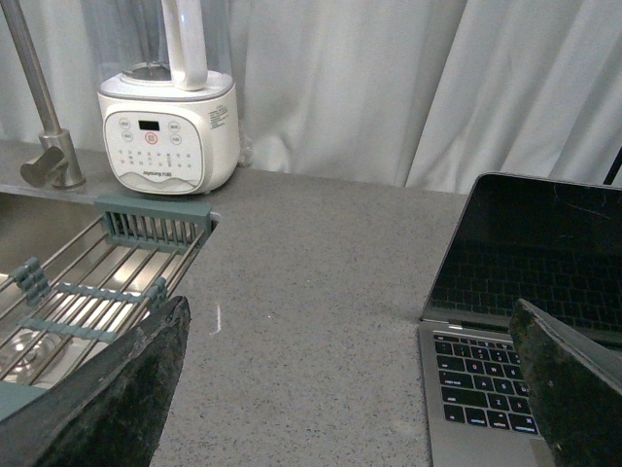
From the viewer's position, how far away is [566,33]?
0.564m

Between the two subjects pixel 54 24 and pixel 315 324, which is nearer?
pixel 315 324

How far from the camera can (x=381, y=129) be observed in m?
0.682

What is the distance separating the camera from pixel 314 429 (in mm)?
332

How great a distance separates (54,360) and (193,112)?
370mm

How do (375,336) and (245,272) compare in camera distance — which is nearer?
(375,336)

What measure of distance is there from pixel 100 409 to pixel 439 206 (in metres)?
0.684

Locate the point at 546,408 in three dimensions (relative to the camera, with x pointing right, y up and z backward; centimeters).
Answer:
(5.2, -3.7, -8.4)

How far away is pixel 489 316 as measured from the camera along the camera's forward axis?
0.416 meters

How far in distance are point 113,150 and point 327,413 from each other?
1.619ft

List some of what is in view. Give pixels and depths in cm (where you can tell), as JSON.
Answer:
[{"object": "laptop", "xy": [505, 322]}, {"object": "tap", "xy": [44, 136], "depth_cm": 61.0}, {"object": "white blender", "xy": [170, 127], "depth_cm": 56.3}, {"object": "green rack", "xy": [88, 293], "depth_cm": 56.1}]

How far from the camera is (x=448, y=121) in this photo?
660 mm

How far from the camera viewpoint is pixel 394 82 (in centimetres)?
63.3

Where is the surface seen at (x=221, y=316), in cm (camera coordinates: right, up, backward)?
(-10.1, -8.7, -43.6)

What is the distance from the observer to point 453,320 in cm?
43.0

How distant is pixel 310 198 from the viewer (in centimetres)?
68.4

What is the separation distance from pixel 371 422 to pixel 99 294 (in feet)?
1.413

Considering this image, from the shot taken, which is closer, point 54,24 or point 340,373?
point 340,373
